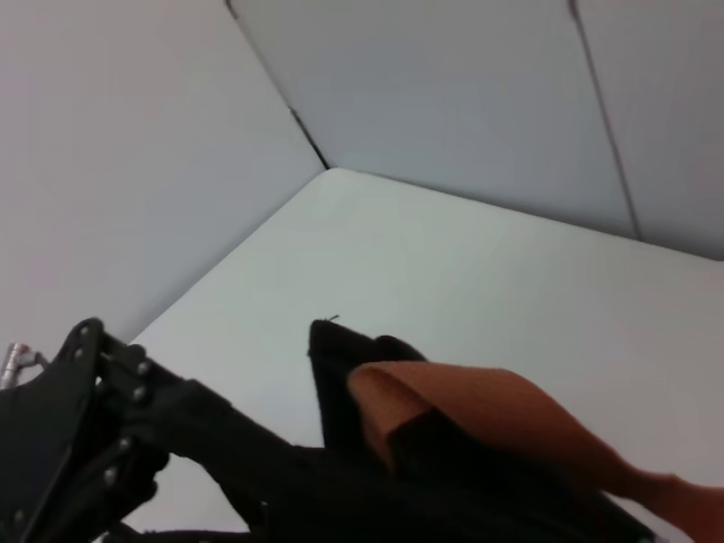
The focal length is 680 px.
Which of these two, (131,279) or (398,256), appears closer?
(398,256)

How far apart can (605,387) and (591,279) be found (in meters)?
0.093

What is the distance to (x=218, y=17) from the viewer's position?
2.277 feet

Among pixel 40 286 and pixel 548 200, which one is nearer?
pixel 548 200

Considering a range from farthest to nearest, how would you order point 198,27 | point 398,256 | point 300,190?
point 300,190
point 198,27
point 398,256

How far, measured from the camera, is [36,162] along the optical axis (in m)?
0.633

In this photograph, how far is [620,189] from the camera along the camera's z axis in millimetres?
487

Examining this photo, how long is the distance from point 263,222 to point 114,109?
20.2cm

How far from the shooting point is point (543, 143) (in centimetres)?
50.9

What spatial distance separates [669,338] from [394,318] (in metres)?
0.203

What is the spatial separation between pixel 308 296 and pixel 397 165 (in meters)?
0.175

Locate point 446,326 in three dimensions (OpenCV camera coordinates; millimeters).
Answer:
(57, 39, 506)

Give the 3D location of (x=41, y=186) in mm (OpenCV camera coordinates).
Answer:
(-304, -81, 641)

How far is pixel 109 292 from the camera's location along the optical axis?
70.9cm

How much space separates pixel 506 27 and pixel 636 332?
0.214 m

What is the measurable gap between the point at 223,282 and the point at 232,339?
4.06 inches

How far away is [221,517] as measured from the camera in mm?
472

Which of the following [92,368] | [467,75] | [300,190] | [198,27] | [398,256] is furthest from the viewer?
[300,190]

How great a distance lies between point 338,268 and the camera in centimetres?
62.5

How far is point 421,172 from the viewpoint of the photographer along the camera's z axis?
0.670 m

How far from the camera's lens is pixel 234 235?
2.554 ft

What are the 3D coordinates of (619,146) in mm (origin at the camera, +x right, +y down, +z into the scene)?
(164, -84, 455)

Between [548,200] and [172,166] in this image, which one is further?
[172,166]
